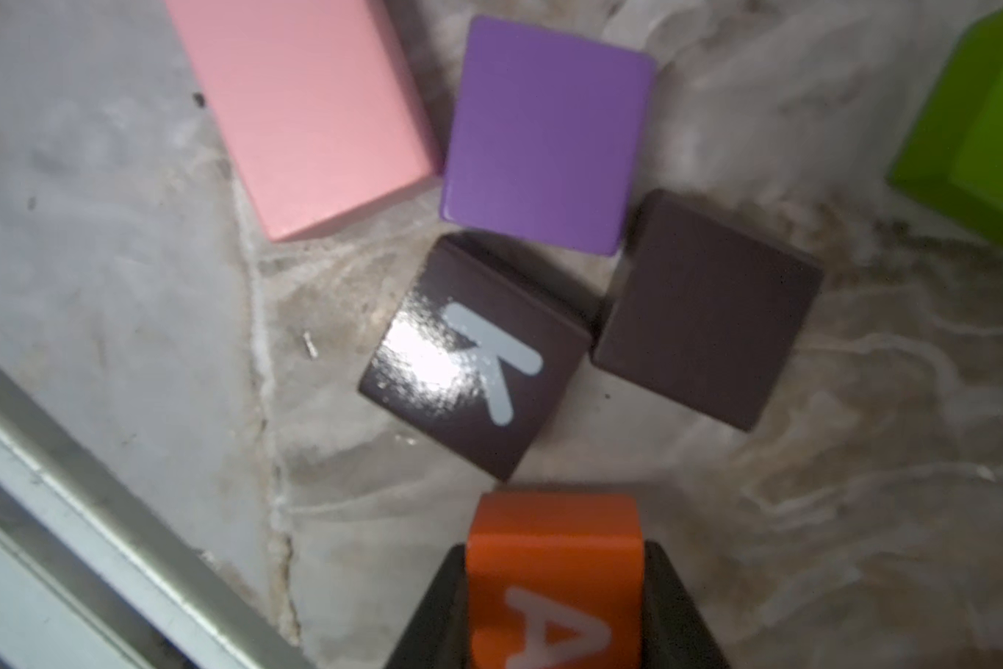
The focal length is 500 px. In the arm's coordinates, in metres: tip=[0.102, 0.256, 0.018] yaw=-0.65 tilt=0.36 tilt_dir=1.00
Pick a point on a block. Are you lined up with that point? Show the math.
Block: pixel (555, 630)
Where the gripper would land: (559, 571)
Offset right in the picture ~ 0.000 m
Offset up in the picture ~ -0.001 m
Picture right, in the arm's axes = (cos(yaw), sin(yaw)) = (cos(-0.65), sin(-0.65)) = (0.796, -0.605)
Picture up, in the arm's axes = (-sin(yaw), cos(yaw)) = (0.605, 0.796)
Move = offset right * picture right + offset up * picture up = 0.000 * (0.796, -0.605) + (-0.001) * (0.605, 0.796) = (-0.001, -0.001) m
New position = tip + move = (0.102, 0.256) + (-0.001, -0.001) = (0.101, 0.255) m
Length of the move = sqrt((-0.001)**2 + (-0.001)**2) = 0.001 m
Lined up (within 0.02 m)? 0.001 < 0.02, so yes
